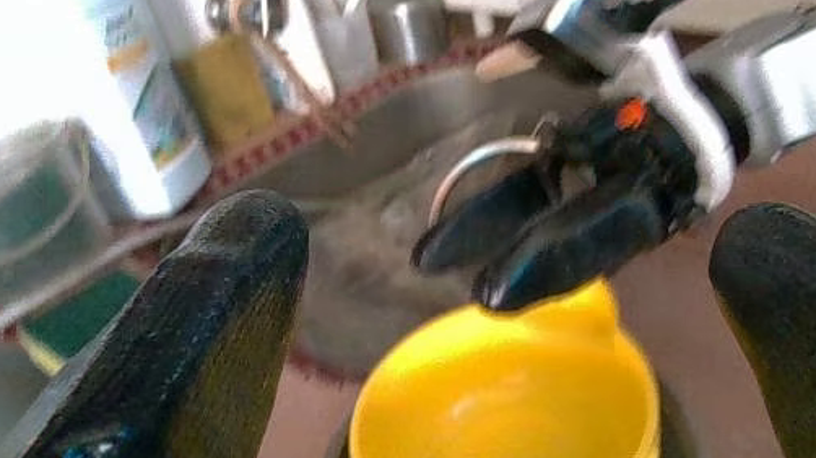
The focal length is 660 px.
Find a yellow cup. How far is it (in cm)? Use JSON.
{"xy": [507, 431], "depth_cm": 26.4}
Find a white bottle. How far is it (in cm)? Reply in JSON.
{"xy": [91, 36], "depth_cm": 44.1}
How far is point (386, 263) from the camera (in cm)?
57.6
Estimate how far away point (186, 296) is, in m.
0.07
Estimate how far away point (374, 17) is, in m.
0.70
